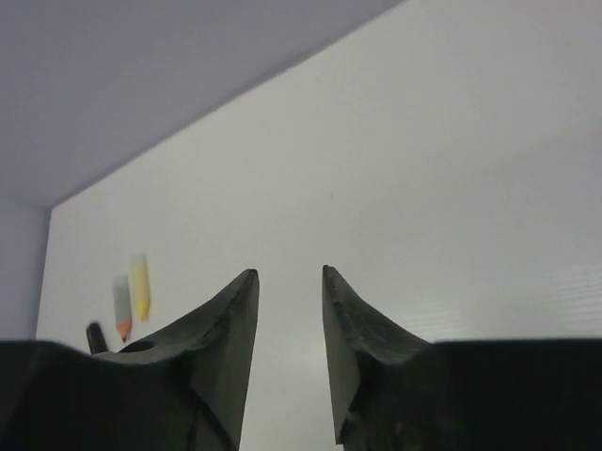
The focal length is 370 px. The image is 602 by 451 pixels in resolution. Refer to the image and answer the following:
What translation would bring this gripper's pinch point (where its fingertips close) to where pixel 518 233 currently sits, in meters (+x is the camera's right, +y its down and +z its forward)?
(0.175, -0.015, 0.141)

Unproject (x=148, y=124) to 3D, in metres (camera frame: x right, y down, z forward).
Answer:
(-0.233, -0.156, 0.556)

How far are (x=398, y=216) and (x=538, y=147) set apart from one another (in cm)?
12.5

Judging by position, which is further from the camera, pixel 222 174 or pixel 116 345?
pixel 116 345

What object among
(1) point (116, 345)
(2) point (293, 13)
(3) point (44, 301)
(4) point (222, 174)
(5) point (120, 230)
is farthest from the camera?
(3) point (44, 301)

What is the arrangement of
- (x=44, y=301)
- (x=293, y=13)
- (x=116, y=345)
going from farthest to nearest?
(x=44, y=301) > (x=116, y=345) > (x=293, y=13)

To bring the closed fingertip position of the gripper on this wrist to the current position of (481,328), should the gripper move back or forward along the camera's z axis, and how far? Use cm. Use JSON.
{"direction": "forward", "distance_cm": 14.0}

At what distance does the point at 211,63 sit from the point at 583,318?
457 mm

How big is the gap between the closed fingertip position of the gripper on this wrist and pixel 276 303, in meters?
0.261

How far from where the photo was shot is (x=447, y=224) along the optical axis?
32.2 centimetres

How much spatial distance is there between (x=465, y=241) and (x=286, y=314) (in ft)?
0.625

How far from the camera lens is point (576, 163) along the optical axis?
0.918ft

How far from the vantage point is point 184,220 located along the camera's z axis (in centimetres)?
51.9

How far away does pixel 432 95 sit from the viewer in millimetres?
358

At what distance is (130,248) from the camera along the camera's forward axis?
0.574 m

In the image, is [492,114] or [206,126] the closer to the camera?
[492,114]

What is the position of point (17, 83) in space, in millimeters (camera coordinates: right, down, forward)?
(-351, -178, 451)

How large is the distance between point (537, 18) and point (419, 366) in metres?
0.399

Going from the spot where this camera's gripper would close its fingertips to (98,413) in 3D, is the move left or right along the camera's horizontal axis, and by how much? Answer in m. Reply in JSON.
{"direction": "left", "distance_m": 0.016}

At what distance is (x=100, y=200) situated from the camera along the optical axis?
2.161 ft

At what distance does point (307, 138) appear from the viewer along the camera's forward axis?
431 millimetres

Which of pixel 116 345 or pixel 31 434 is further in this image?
pixel 116 345

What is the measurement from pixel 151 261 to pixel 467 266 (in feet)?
1.391

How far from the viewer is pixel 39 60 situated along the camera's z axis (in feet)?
1.389

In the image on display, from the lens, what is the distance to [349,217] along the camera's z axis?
0.377 metres

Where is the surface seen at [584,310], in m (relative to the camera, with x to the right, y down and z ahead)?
(0.197, 0.058, 0.257)

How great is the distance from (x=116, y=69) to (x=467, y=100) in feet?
1.322
